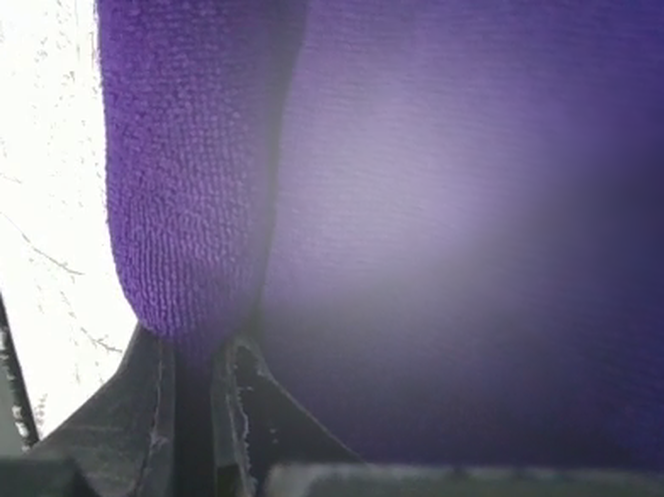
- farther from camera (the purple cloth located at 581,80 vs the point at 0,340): the point at 0,340
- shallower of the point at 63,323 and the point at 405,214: the point at 405,214
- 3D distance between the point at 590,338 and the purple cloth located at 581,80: 3 cm
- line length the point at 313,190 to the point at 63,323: 12 cm
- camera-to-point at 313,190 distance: 13 cm
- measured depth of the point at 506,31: 11 cm
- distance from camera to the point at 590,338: 11 cm
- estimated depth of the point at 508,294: 11 cm
